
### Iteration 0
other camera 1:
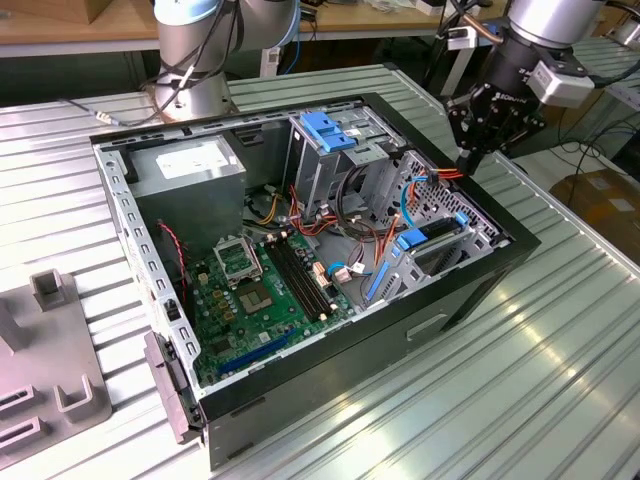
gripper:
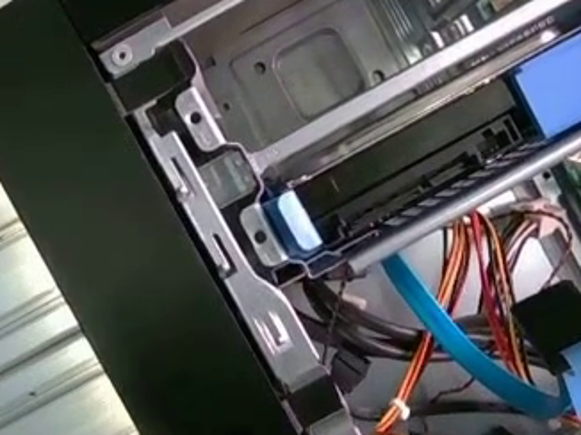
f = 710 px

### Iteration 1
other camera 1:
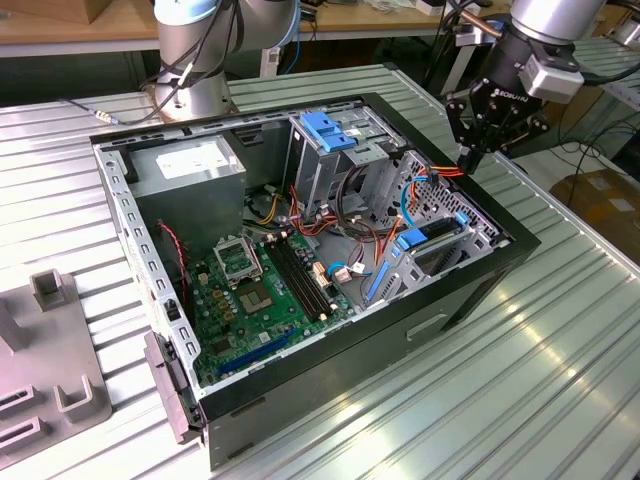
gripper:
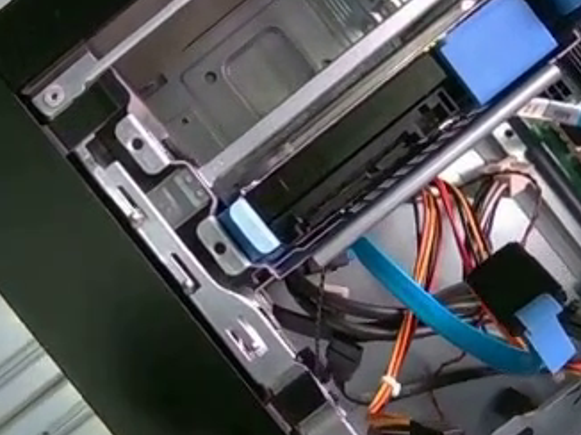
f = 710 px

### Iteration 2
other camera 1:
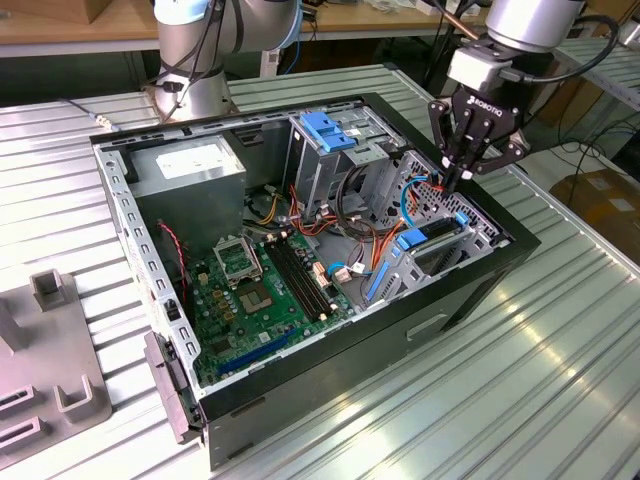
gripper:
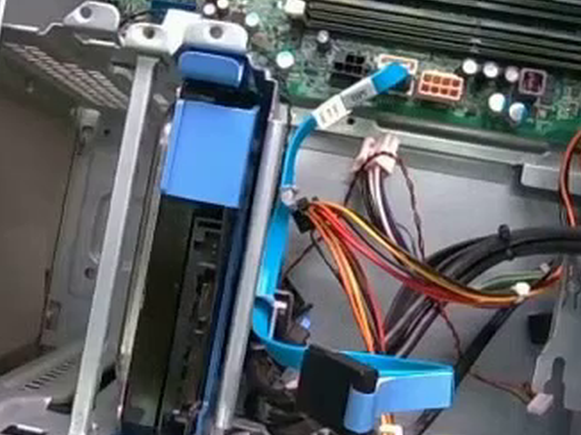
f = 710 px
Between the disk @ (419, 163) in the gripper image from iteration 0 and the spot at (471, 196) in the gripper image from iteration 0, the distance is 0.8 inches.
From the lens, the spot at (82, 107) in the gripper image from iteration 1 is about 6.9 inches away.
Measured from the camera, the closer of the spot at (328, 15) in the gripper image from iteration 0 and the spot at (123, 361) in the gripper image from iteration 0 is the spot at (123, 361) in the gripper image from iteration 0.
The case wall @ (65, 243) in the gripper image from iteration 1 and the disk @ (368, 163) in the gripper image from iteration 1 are 3.3 inches apart.
